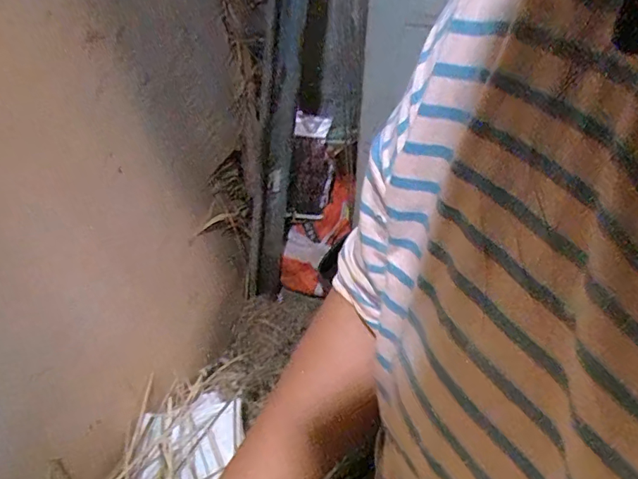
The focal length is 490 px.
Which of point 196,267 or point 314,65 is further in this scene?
point 314,65

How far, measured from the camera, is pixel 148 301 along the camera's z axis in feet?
3.723

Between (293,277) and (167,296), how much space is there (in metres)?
0.418

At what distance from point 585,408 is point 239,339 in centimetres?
117.0

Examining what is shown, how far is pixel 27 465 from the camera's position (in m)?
0.692

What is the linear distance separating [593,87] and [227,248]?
1141mm

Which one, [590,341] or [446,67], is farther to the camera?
[446,67]

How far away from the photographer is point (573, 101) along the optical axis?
0.627 ft

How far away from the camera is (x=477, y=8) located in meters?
0.222

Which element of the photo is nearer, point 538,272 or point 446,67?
point 538,272

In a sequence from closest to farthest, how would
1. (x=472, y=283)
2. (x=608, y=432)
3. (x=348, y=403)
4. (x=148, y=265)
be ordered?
1. (x=608, y=432)
2. (x=472, y=283)
3. (x=348, y=403)
4. (x=148, y=265)

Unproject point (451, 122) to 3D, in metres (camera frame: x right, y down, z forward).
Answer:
(0.062, -0.055, 0.231)

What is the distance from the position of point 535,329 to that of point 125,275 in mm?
967

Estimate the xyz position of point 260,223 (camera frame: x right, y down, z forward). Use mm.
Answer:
(-164, -44, 1366)

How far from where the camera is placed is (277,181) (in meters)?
1.448

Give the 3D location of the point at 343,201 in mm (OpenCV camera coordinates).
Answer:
(76, -119, 1538)

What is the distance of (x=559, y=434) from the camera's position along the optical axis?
0.607ft

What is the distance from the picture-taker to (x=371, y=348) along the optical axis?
0.368m

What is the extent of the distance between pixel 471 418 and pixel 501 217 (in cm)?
8.9

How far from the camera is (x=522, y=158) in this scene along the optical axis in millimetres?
205

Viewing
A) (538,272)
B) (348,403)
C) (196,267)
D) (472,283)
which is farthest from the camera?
(196,267)

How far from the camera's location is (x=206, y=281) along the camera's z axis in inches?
49.47

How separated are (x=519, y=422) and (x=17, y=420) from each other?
2.417 feet
